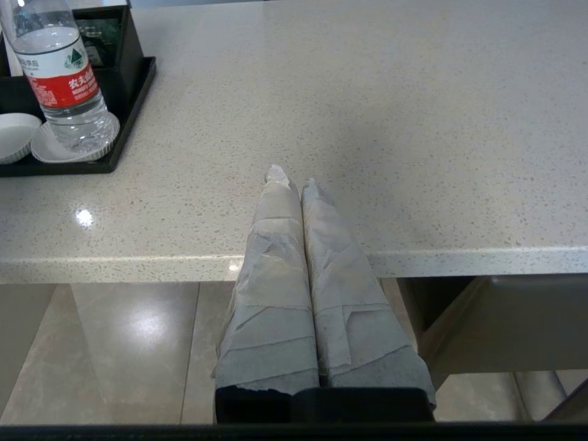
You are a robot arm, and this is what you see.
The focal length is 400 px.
what is distance of pixel 175,410 to the camera
Options: 72.1 inches | 42.1 inches
Answer: 42.1 inches
Report the depth value at pixel 94,87.
Options: 15.3 inches | 7.4 inches | 3.6 inches | 1.7 inches
Answer: 15.3 inches
What's the camera depth reading for pixel 212,261?
Options: 13.0 inches | 23.0 inches
Answer: 13.0 inches
